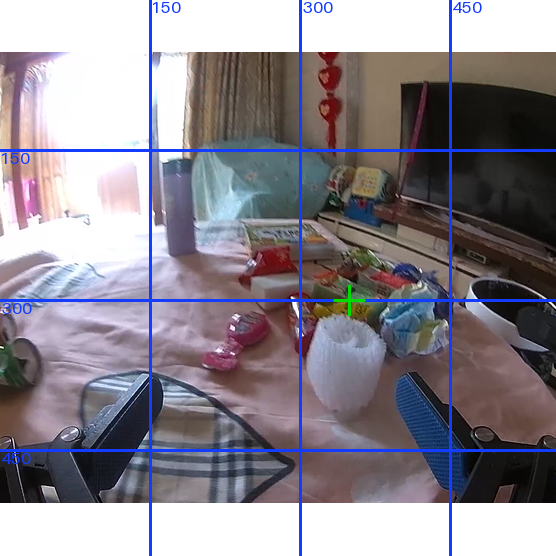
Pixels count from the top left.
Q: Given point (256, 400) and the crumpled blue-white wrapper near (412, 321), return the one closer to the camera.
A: Going with point (256, 400).
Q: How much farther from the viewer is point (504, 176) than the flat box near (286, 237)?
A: Close to 369 millimetres.
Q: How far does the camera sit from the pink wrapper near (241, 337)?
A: 293 millimetres from the camera.
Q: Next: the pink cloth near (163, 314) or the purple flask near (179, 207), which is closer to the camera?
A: That's the pink cloth.
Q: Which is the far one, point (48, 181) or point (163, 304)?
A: The more distant is point (48, 181).
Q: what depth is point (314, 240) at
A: 552 millimetres.
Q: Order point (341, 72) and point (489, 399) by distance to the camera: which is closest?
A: Point (489, 399) is closer.
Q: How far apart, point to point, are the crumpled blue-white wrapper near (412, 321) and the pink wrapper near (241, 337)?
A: Estimated: 179 millimetres.
